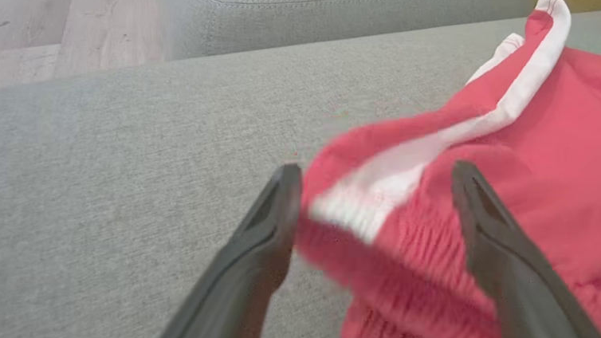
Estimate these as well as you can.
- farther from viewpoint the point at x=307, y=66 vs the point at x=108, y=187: the point at x=307, y=66
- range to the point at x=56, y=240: 18.4 cm
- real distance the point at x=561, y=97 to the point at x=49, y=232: 27.4 cm
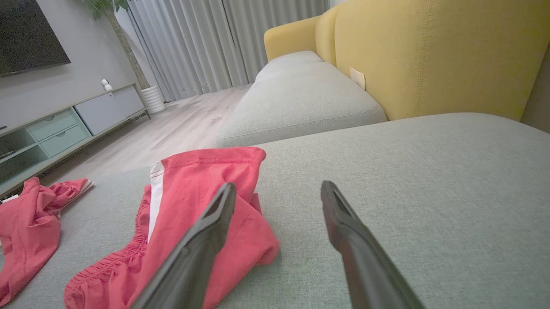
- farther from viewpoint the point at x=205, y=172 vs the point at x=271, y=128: the point at x=271, y=128
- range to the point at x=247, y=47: 334.4 cm
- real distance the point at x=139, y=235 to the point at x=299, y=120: 52.3 cm
